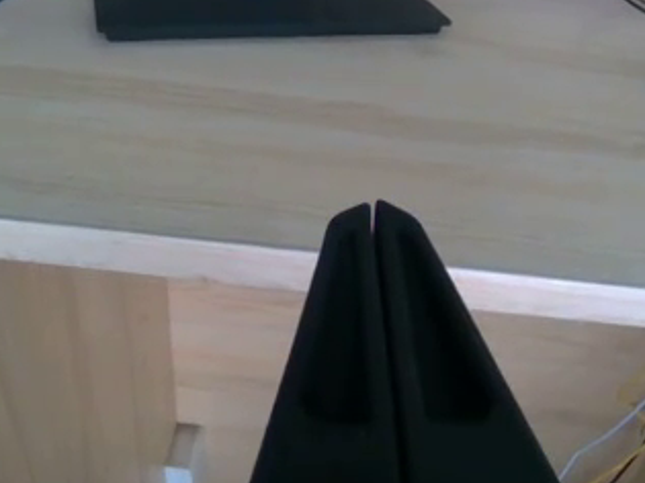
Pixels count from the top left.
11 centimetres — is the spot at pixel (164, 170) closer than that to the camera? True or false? False
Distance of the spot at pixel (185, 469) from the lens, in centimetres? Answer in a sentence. The camera is separated from the spot at pixel (185, 469) by 88.7 centimetres.
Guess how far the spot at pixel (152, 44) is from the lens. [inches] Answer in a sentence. Along the camera's viewing axis, the spot at pixel (152, 44) is 14.2 inches out.
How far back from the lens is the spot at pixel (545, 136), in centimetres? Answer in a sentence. In this image, the depth of the spot at pixel (545, 136) is roughly 32.0 centimetres.
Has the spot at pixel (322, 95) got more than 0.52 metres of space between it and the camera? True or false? False
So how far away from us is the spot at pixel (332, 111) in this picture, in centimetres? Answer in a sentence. The range from the camera to the spot at pixel (332, 111) is 31.7 centimetres.
